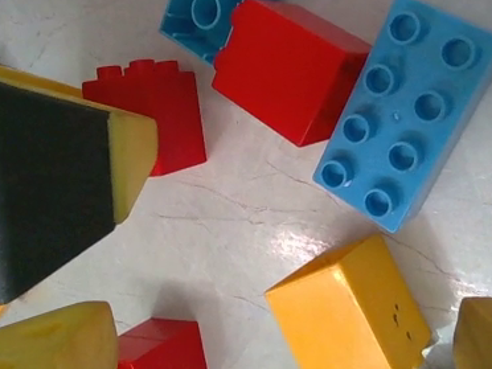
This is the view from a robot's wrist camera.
Query: If tape were laid horizontally from the left edge of the picture, which would it reach only using more tape, the larger blue brick located at (x=433, y=64) or the red cube located at (x=288, y=65)?
Result: the larger blue brick
Query: In image terms, which way, left or right, should the gripper shift to go from the larger blue brick located at (x=433, y=64) over to the red cube located at (x=288, y=65)?
Result: left
